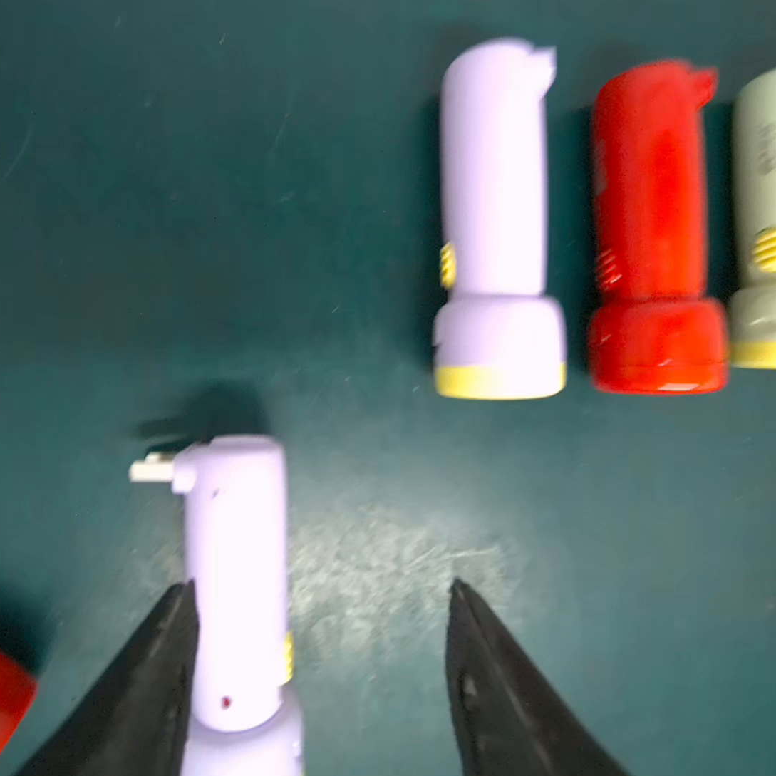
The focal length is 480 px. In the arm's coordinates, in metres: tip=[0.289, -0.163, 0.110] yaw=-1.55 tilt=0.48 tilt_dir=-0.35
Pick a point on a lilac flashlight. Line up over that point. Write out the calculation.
Lilac flashlight: at (237, 581)
Where the gripper would land: (286, 494)
Error right in the image ≈ -0.016 m
Error up in the image ≈ -0.024 m
Image right, in the arm's axes = (cos(yaw), sin(yaw)) = (cos(-1.55), sin(-1.55)) = (0.021, -1.000)
Image up, in the arm's axes = (-sin(yaw), cos(yaw)) = (1.000, 0.021)
Move = error right * image right + error up * image up = -0.016 * (0.021, -1.000) + (-0.024) * (1.000, 0.021) = (-0.024, 0.015) m
New position = tip + move = (0.289, -0.163) + (-0.024, 0.015) = (0.265, -0.148) m
Length of the move = sqrt((-0.024)^2 + 0.015^2) = 0.028 m
Lined up to begin with (within 0.02 m)? 0.028 >= 0.02, so no
